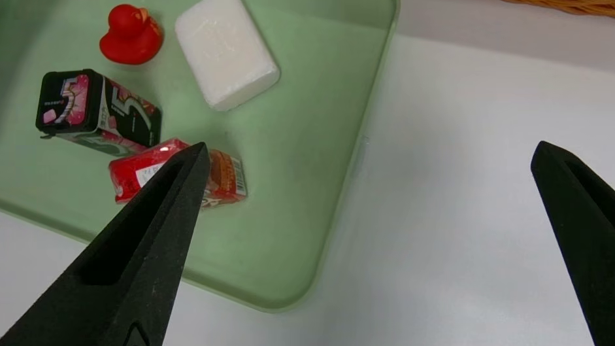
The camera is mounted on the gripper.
From where this photo was taken, how far away is the white block @ (227, 48) in centimeters? Format: JSON
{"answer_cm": 32.7}
What's the depth to the red carton @ (225, 176) in centimeters? Format: JSON
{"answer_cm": 29.3}
Using depth, how far is the white block @ (227, 48) from the black gum box @ (98, 111) in centimeters? Format: JSON
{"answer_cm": 10.2}
From the camera's point of view, is the black gum box @ (98, 111) more than 10 cm away? Format: JSON
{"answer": true}
Is the camera more than 90 cm away from pixel (181, 14)? Format: JSON
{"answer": false}
